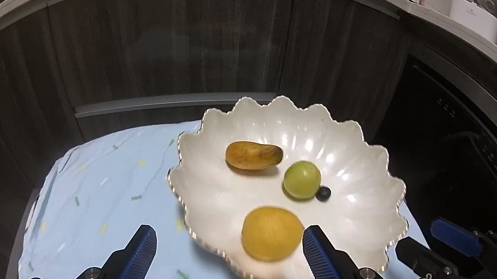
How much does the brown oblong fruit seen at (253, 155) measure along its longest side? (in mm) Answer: ~71 millimeters.
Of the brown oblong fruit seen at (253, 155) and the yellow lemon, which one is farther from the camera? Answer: The brown oblong fruit.
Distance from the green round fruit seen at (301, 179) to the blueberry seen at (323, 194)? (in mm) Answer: ~45 millimeters.
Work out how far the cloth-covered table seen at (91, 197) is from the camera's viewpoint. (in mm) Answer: ~266 millimeters.
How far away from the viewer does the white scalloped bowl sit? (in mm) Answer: ~256 millimeters.
